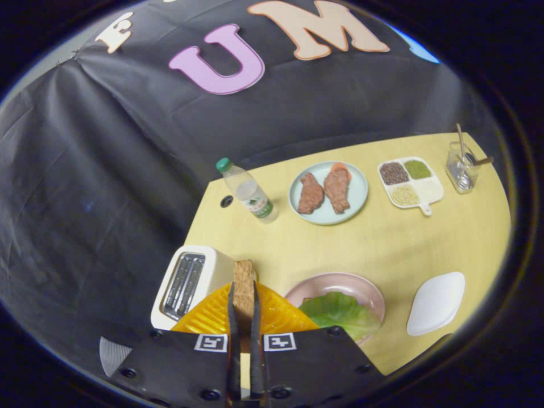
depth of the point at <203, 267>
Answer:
277 millimeters
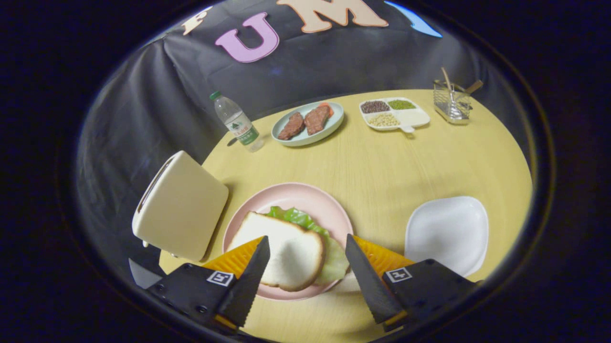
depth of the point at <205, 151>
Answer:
750 millimeters
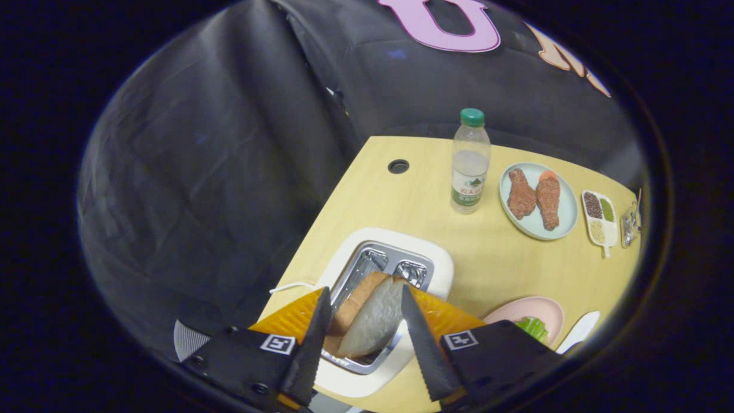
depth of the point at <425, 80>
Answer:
461 millimeters
